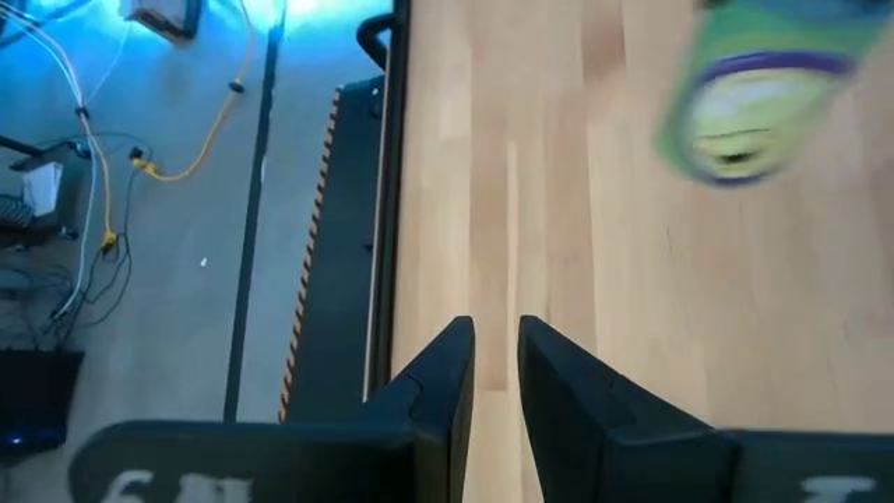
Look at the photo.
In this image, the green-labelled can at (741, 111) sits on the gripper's right.
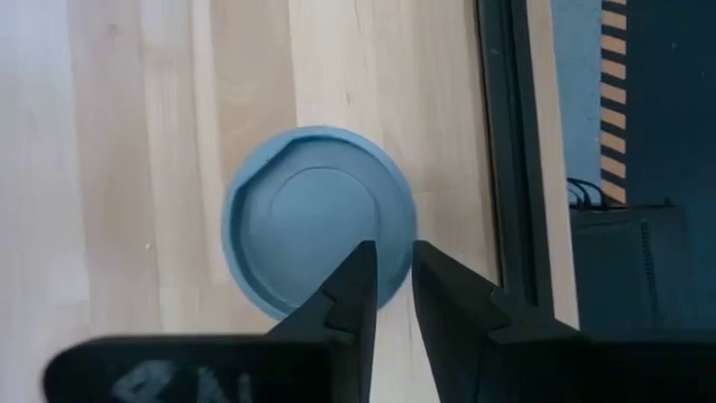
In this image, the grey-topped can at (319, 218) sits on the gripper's left.
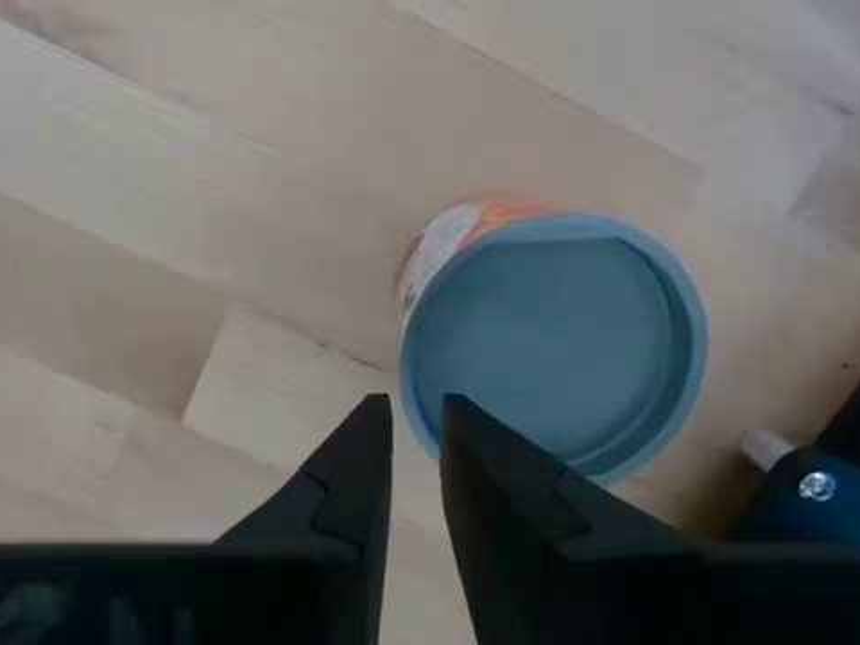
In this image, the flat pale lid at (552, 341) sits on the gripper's right.
